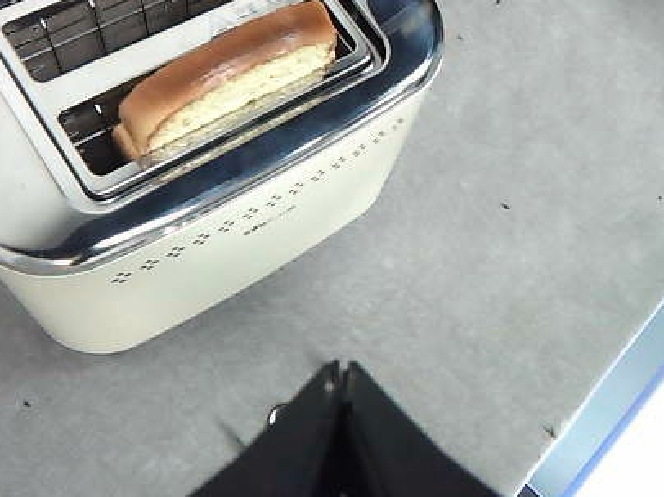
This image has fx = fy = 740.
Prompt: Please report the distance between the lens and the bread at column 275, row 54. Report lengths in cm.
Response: 33.3 centimeters

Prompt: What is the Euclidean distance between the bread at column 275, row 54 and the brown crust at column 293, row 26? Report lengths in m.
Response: 0.017 meters

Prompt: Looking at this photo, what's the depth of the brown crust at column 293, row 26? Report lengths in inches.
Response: 13.3 inches

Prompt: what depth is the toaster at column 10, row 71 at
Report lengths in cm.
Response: 32.9 centimeters

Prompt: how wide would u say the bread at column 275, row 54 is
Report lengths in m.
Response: 0.035 meters

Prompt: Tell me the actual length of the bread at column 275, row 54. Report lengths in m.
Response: 0.112 meters

